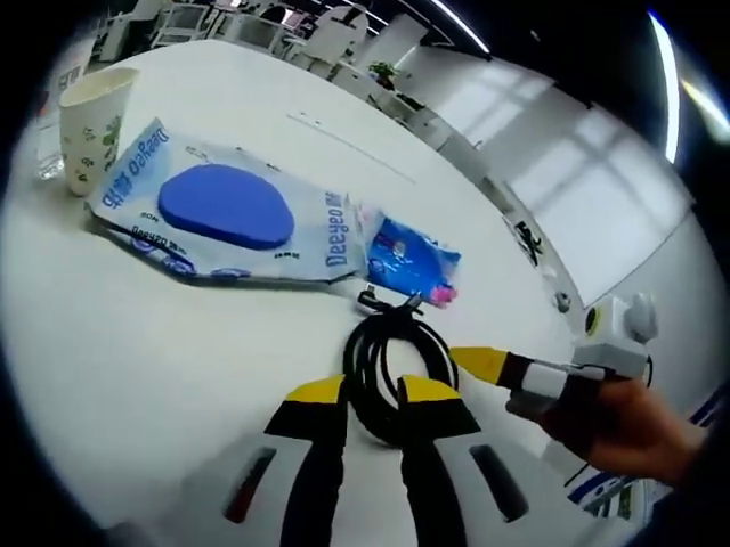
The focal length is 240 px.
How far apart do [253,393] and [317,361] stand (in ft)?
0.15

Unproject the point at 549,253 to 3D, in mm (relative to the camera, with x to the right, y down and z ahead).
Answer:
(1707, -182, 1884)

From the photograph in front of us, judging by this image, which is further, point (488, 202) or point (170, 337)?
point (488, 202)

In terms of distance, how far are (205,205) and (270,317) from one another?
0.09 m

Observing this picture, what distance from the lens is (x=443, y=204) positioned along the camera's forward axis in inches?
20.36

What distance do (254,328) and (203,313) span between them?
3.3cm

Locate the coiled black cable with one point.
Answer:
(394,370)

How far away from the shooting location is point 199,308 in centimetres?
11.1

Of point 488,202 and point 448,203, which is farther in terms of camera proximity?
point 488,202

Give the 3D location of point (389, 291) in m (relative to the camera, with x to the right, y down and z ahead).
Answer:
(0.016, 0.018, 0.229)

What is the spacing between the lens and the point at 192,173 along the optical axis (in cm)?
13.6

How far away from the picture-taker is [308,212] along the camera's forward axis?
0.20m

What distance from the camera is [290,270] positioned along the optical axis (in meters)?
0.16

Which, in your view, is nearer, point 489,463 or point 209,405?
point 489,463

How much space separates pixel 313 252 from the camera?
0.588ft

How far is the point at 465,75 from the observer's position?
3.05 meters

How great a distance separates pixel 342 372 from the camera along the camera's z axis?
0.489 ft

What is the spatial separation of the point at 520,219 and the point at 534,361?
2.55 metres
